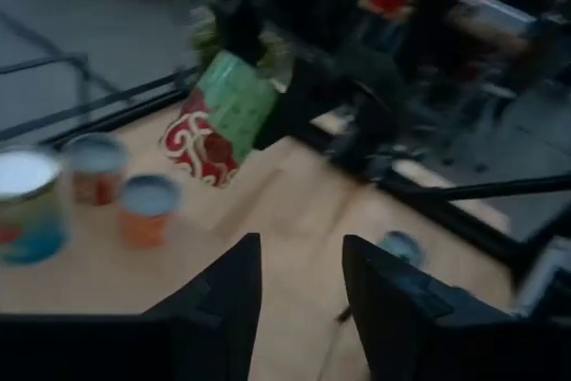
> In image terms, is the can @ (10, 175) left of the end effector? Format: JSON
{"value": true}
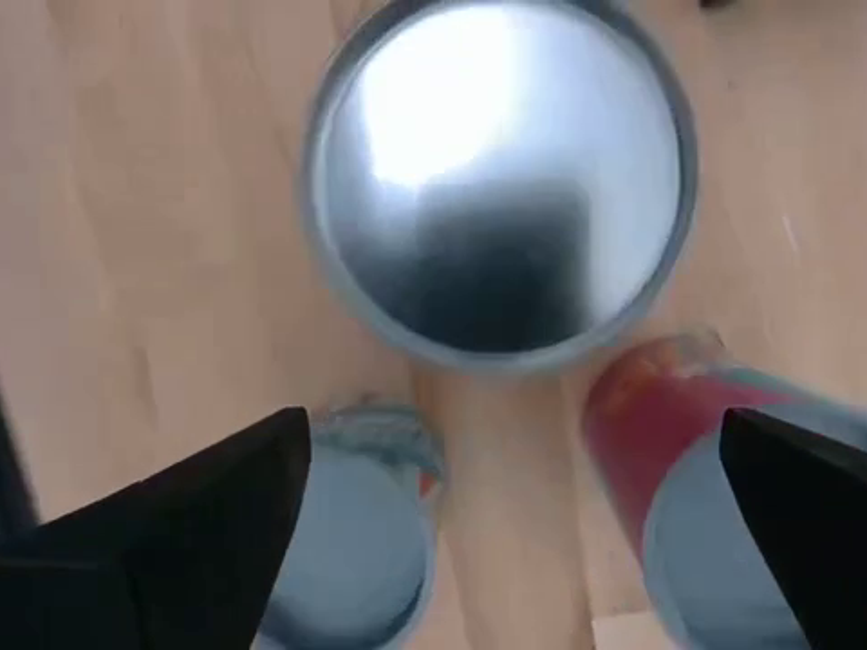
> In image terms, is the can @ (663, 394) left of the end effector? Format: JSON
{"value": false}
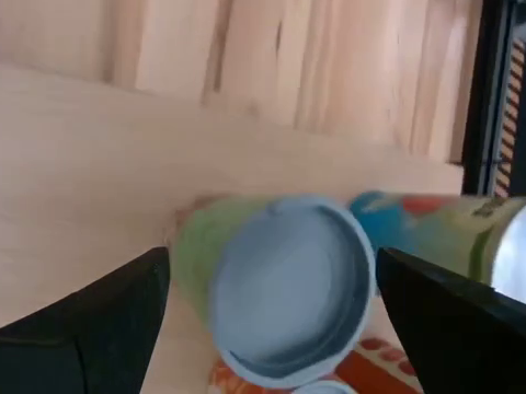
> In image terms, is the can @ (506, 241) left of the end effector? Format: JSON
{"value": false}
